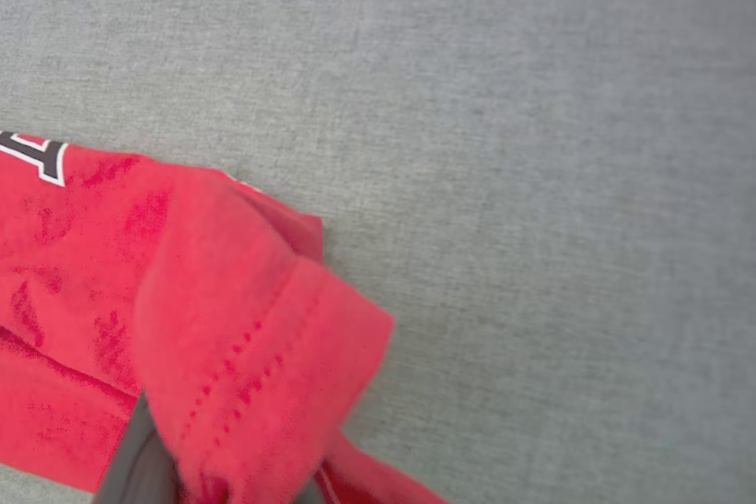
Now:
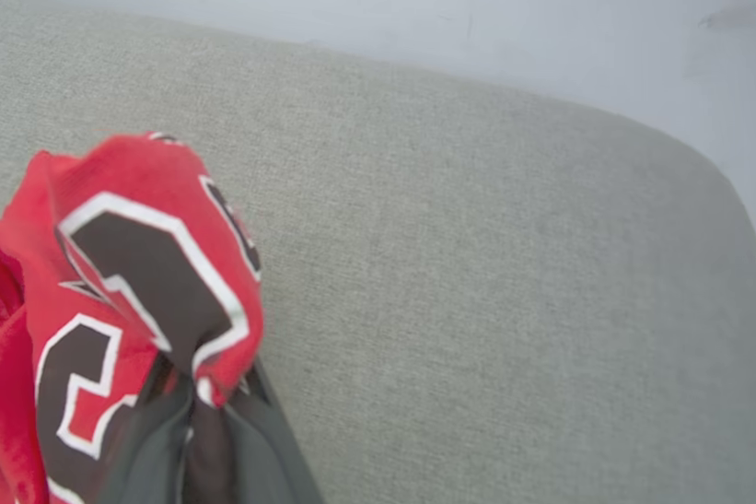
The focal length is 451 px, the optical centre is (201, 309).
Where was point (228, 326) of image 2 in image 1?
moved
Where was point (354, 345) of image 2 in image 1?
[552, 64]
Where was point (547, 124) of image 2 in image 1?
out of view
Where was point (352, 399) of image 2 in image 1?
[552, 140]
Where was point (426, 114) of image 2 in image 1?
out of view
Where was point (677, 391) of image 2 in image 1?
out of view
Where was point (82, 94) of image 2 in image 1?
out of view
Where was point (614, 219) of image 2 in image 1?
out of view
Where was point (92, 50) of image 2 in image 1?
out of view
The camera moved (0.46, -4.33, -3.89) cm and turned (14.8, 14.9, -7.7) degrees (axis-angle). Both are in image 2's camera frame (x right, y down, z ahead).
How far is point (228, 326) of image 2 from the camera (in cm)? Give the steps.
Match in image 1: it moved, so can't triangulate
Depth ~ 7.8 cm
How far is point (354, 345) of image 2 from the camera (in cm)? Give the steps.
Match in image 1: (552, 64)
Lens distortion: too large to triangulate
Depth ~ 22.5 cm
